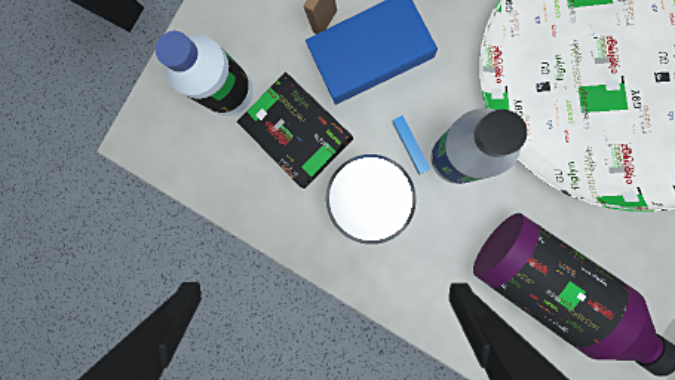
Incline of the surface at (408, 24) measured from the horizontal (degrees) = 0
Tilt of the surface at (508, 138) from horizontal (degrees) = 0
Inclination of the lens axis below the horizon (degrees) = 84
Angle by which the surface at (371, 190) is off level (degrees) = 0
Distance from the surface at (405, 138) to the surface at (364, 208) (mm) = 83
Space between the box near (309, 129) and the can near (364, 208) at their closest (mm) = 14
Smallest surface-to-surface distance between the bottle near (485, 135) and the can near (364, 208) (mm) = 28
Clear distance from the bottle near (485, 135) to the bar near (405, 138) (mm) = 5
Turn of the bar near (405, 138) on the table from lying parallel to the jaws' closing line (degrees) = 65
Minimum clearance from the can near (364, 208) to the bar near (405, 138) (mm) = 12
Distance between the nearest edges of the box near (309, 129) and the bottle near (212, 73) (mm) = 13
